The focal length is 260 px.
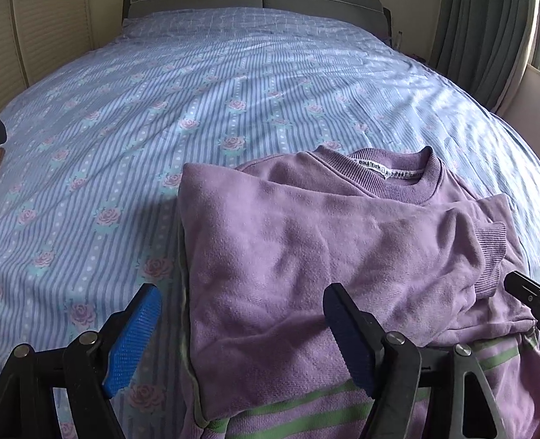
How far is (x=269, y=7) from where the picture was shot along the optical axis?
4.046 ft

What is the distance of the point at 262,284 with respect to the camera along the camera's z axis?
0.139m

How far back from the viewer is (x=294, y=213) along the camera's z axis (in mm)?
173

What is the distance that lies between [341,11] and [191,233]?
1.855 metres

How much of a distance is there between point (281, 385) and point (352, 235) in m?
0.104

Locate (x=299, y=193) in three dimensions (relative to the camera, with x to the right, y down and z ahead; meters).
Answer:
(0.022, -0.019, 0.185)

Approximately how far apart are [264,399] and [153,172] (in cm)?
20.2

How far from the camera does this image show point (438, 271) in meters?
0.146

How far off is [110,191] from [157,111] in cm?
14.0

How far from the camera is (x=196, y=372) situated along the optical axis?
0.348ft

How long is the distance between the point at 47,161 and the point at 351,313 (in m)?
0.332

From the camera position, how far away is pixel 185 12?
1065mm

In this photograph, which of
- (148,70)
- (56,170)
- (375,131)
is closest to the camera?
(56,170)

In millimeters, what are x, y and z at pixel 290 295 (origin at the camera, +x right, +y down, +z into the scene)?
(12, 43, 142)

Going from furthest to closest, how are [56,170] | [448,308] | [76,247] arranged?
[56,170] → [76,247] → [448,308]

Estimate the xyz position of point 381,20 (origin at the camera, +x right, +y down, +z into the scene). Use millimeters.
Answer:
(852, -1406, 1309)

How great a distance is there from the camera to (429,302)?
0.132m

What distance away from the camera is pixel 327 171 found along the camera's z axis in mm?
204

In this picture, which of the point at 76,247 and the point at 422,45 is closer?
the point at 76,247

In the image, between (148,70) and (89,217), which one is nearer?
(89,217)

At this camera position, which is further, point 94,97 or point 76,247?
point 94,97

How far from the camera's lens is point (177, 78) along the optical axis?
36.7 centimetres

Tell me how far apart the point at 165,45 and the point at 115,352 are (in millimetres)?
830
